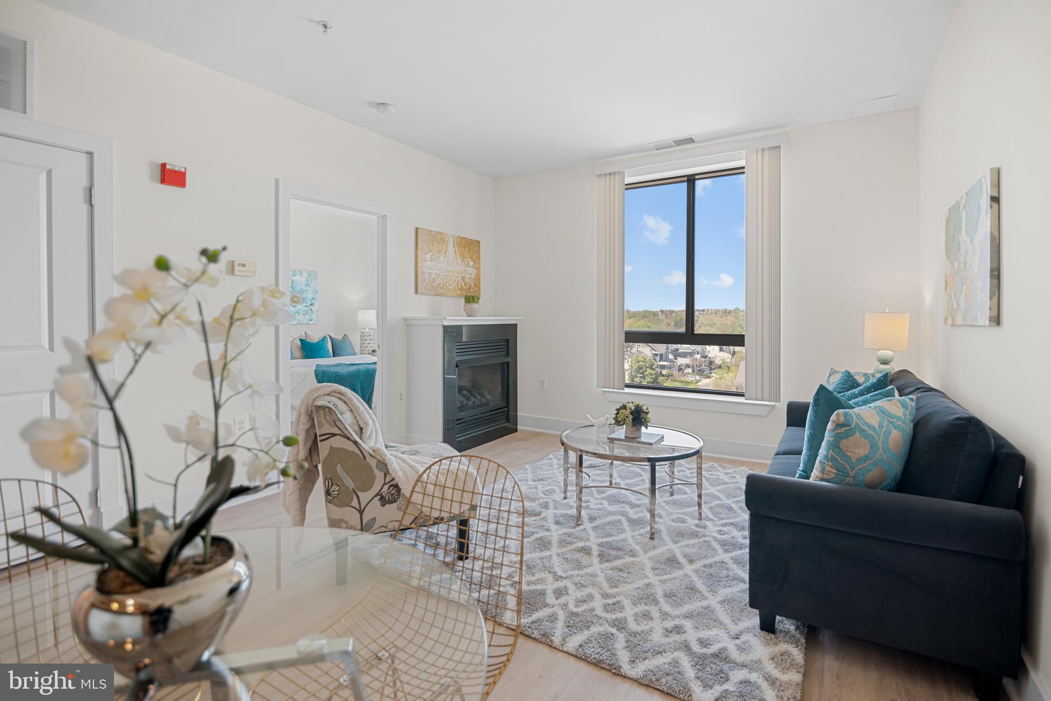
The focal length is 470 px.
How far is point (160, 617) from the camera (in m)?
0.511
